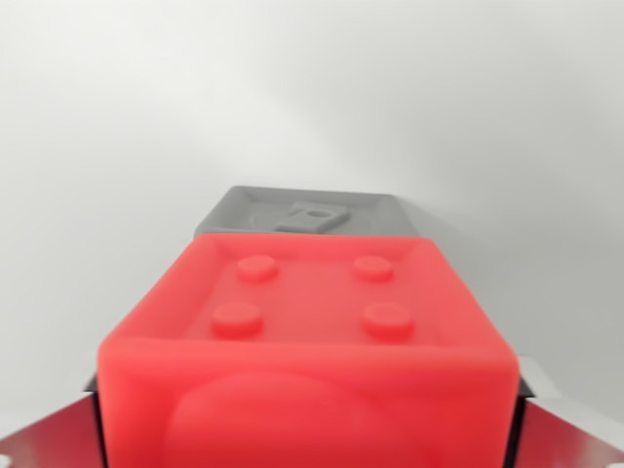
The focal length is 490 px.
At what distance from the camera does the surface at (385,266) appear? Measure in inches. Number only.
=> 3.6
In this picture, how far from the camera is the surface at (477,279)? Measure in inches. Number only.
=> 6.7
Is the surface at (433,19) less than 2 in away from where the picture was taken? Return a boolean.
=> False
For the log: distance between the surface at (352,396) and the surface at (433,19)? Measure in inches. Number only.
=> 4.8
